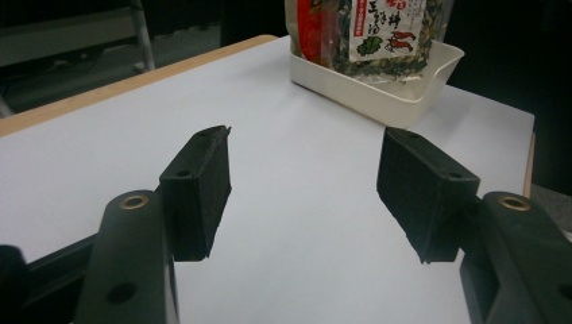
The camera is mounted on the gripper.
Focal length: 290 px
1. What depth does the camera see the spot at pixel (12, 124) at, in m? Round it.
about 0.37 meters
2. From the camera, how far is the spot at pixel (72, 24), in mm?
about 1419 millimeters
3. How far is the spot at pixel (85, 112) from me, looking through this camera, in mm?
about 378 millimeters
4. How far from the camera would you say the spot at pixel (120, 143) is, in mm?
about 339 millimeters
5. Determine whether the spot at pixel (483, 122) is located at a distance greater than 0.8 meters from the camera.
no
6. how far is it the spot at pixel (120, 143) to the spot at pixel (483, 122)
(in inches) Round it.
about 20 inches
